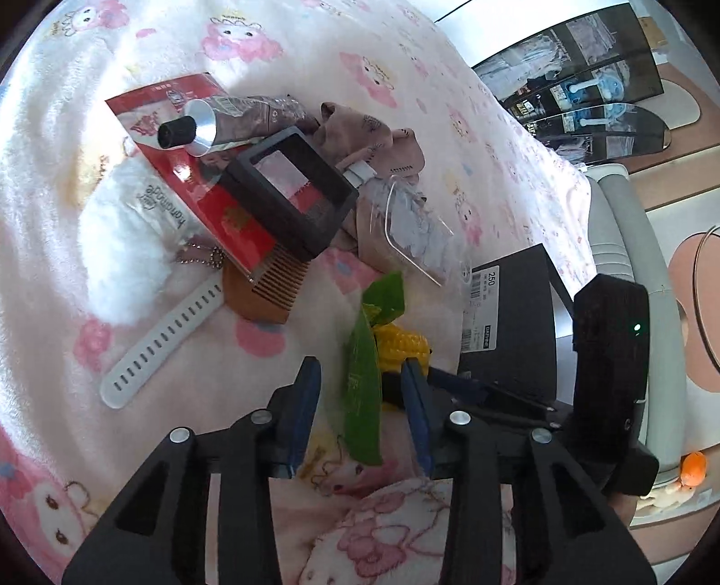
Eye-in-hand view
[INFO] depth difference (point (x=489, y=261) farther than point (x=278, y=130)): 18.7 centimetres.
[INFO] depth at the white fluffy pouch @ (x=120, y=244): 7.0 centimetres.
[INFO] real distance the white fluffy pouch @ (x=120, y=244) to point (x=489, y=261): 34.3 centimetres.
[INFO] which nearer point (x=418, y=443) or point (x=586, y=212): Point (x=418, y=443).
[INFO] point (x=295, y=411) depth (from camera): 7.8 centimetres.
